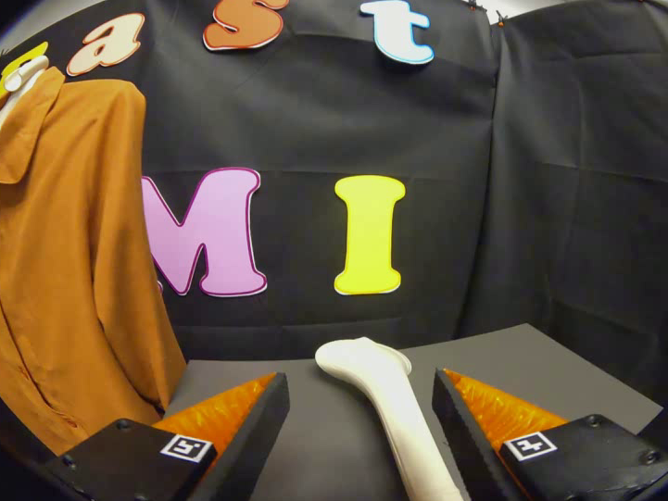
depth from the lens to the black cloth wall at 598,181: 48 cm
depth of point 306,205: 66 cm
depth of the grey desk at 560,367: 27 cm
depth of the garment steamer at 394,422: 19 cm
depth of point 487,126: 70 cm
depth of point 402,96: 64 cm
